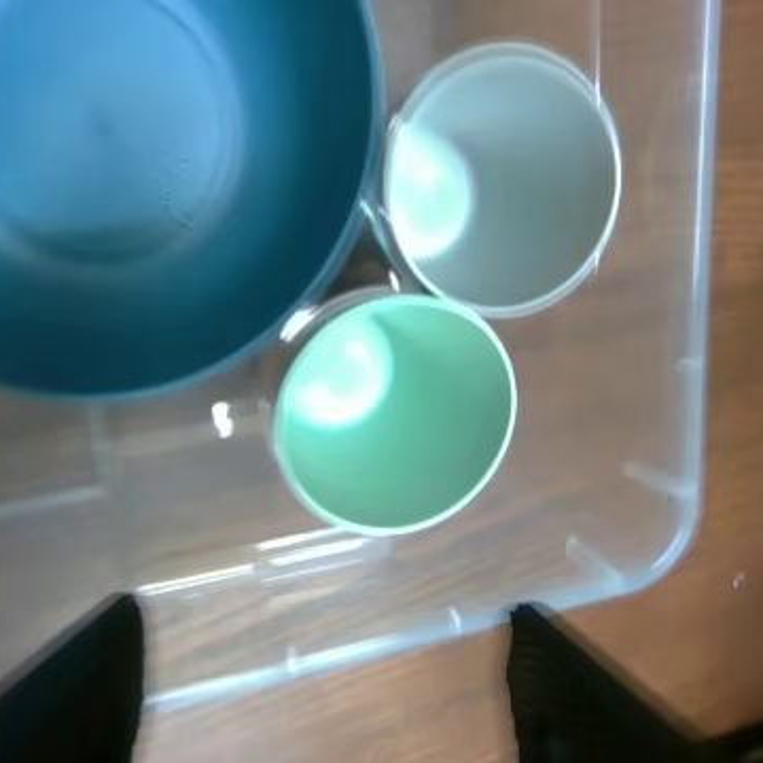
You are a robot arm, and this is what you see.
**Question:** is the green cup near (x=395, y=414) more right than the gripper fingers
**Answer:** Yes

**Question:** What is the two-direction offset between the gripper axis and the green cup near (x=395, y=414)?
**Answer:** Right by 2.9 cm, down by 7.4 cm.

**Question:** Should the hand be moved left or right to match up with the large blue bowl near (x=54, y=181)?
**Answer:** Left.

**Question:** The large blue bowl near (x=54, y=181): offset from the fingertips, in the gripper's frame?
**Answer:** Left by 10.1 cm, up by 2.8 cm, forward by 18.7 cm.

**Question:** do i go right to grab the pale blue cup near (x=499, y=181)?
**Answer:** Yes

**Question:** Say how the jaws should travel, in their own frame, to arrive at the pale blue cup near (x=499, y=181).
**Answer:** Right by 6.6 cm, up by 2.5 cm, forward by 20.5 cm.

